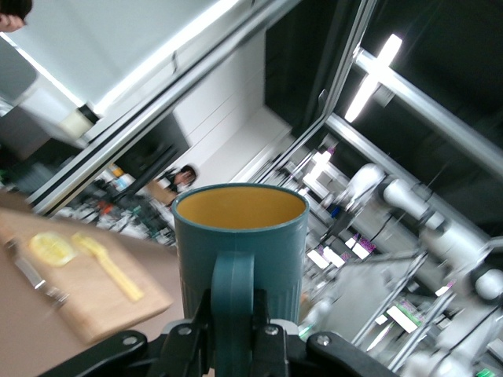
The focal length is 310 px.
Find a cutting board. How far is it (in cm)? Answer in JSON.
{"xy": [97, 309], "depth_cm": 42.4}
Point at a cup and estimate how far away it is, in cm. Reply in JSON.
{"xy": [240, 232], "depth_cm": 13.5}
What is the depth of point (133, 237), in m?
0.988
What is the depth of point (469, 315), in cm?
95.9
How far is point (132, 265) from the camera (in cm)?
68.7
